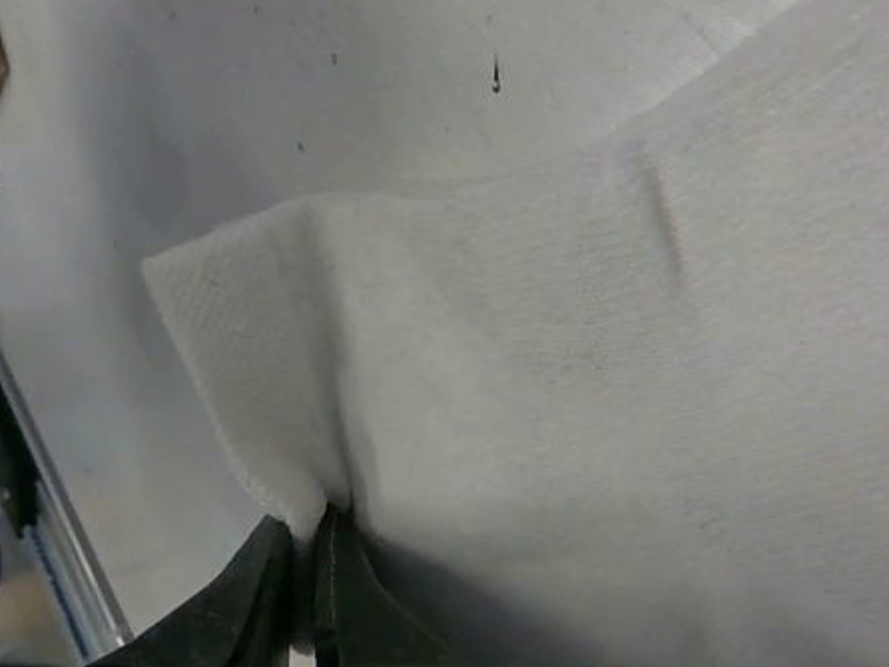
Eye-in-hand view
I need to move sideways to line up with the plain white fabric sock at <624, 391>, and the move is 40 mm right.
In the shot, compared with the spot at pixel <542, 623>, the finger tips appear higher.
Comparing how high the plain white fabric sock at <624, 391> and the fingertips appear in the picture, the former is higher.
